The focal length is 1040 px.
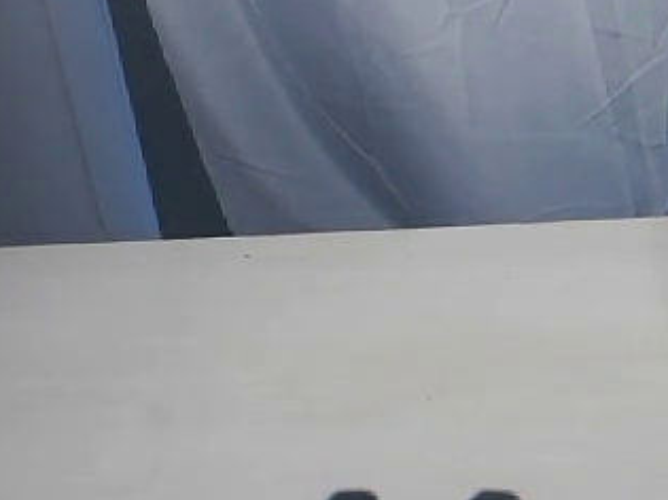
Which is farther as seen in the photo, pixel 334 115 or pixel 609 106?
pixel 334 115

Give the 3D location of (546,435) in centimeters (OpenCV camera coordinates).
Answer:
(9.6, 8.4, 46.7)

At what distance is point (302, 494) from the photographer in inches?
17.80

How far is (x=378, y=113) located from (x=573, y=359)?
0.398 m

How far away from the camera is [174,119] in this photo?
1028 millimetres

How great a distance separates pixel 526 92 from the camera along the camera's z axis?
0.815 metres

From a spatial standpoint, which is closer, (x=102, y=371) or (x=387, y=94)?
(x=102, y=371)

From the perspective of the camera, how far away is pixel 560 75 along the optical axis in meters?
0.799

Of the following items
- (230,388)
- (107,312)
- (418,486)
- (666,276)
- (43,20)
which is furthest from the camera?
(43,20)

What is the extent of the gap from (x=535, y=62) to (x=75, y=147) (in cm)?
51.4

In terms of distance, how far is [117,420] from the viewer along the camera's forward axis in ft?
1.730

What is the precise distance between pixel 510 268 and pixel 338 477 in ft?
0.715

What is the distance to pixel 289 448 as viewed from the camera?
485mm

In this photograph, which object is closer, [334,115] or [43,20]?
[334,115]

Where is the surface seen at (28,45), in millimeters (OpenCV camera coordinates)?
(-287, -193, 1026)

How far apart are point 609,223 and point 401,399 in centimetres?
23.3

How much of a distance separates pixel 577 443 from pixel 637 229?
0.237 m

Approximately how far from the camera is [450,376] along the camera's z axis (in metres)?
0.524

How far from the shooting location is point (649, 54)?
0.769 meters

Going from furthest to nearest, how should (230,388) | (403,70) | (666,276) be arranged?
(403,70) → (666,276) → (230,388)

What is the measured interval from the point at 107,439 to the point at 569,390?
22.5cm

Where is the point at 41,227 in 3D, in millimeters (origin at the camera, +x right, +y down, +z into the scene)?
(-297, -22, 1099)

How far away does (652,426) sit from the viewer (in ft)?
1.517
